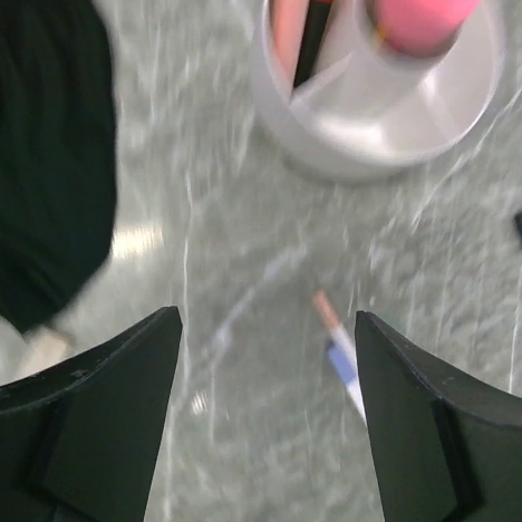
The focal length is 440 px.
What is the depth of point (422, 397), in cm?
7.8
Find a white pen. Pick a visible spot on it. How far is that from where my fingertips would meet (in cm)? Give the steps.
Where the fingertips would meet: at (267, 319), depth ≈ 14.9 cm
White pen: at (337, 348), depth ≈ 33.6 cm
Forward = object depth - fingertip depth = 33.6 - 14.9 = 18.7 cm
Right of the fingertips ≈ 4.6 cm
Down from the fingertips ≈ 4.5 cm
Straight-line distance = √(forward² + right² + down²) = √(18.7² + 4.6² + 4.5²) = 19.8 cm
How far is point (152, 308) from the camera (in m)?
0.315
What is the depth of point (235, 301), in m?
0.328
